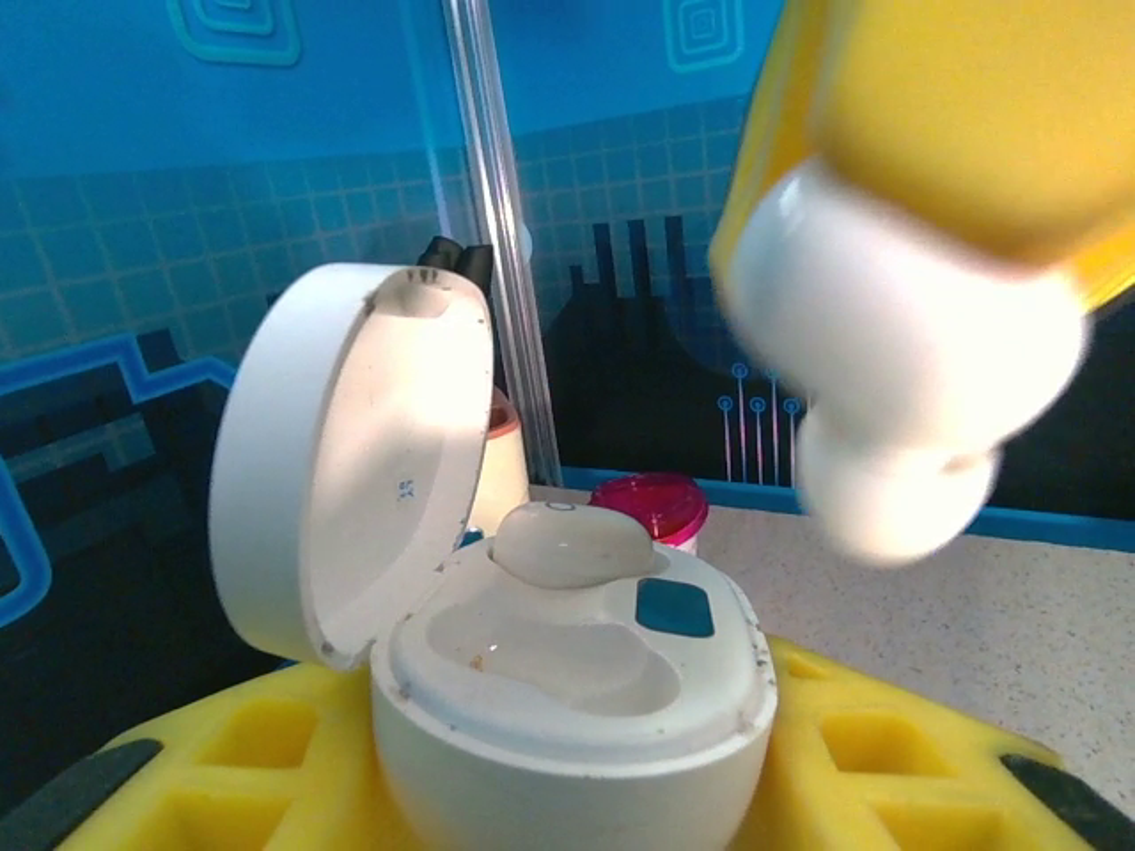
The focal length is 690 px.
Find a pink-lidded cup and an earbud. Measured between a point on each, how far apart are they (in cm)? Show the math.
Pink-lidded cup: at (667, 504), depth ≈ 52.6 cm
Earbud: at (554, 545), depth ≈ 8.3 cm
Gap across the image ≈ 9.1 cm
Depth gap = 52.6 − 8.3 = 44.3 cm
Total distance = √(gap across the image² + depth gap²) = √(9.1² + 44.3²) = 45.2 cm
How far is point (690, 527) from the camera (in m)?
0.515
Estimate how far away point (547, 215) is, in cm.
80.1
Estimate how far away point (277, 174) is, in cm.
58.5
